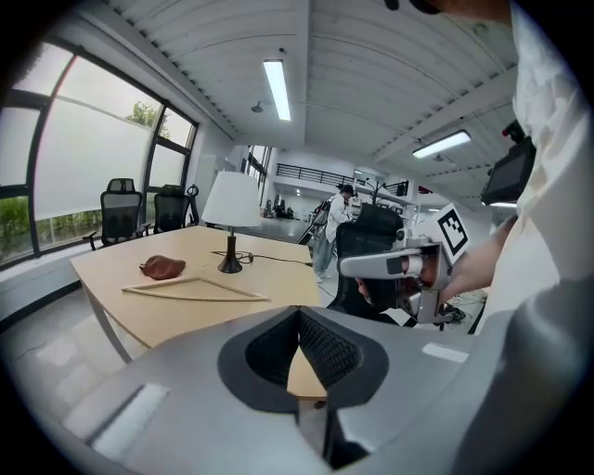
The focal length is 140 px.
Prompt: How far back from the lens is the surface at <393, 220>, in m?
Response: Somewhere near 0.727 metres.

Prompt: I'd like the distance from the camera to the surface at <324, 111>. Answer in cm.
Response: Roughly 196.0 centimetres.

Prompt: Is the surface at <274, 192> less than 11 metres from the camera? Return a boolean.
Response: True

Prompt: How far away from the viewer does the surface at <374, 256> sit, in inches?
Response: It's about 6.1 inches away.

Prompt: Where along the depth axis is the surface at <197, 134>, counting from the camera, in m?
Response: 2.153 metres, roughly.

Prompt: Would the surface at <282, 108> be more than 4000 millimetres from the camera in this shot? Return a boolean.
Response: False

